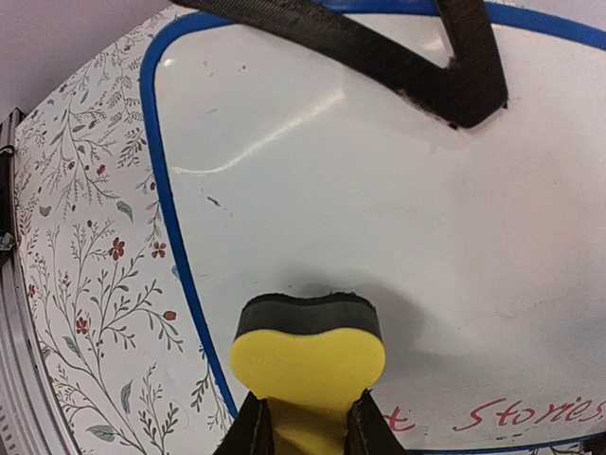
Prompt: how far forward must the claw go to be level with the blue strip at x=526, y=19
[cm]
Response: Roughly 0.8 cm.

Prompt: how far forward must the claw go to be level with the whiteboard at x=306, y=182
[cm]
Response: Roughly 2.2 cm.

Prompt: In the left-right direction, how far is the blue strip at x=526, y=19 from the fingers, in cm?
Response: Looks like 5.3 cm to the right.

